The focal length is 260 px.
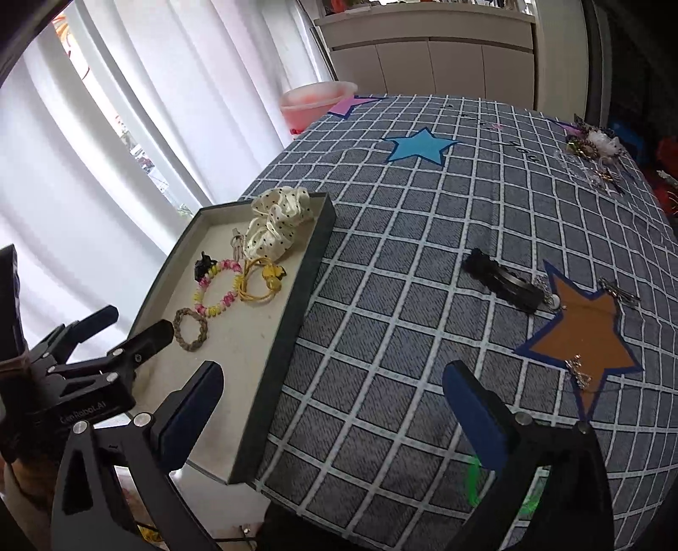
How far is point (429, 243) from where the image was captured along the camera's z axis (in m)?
0.239

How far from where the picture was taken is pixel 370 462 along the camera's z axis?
0.155 m

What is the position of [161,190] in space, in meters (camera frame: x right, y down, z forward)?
(-0.483, -0.280, 0.586)

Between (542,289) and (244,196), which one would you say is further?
(244,196)

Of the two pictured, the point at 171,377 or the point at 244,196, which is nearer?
the point at 171,377

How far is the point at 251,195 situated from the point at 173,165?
425 mm

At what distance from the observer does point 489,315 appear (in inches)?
7.29

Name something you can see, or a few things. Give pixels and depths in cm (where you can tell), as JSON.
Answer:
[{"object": "grey checked cloth", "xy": [403, 318], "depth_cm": 20.9}, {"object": "blue star", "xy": [420, 146], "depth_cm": 33.7}, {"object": "black hair clip", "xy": [502, 286], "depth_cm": 18.9}, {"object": "orange star", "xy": [589, 335]}]

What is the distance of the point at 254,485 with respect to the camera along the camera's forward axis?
6.37 inches

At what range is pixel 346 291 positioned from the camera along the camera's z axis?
0.781 feet

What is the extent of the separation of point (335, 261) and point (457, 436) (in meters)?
0.195

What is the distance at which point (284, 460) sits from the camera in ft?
0.561

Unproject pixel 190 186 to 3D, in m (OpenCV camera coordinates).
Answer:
(-0.422, -0.306, 0.652)

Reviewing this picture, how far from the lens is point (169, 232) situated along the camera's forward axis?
2.019 feet

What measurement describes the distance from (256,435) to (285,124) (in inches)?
45.15

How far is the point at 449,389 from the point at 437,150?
0.350m

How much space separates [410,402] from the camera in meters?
0.171

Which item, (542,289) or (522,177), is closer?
(542,289)
